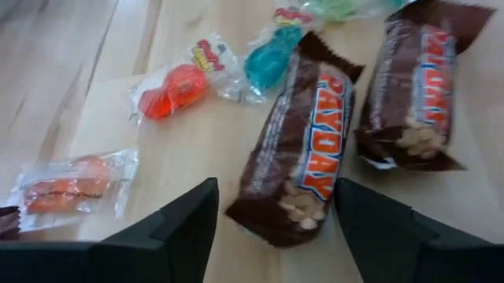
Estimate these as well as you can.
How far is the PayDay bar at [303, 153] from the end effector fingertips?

About 1.9 cm

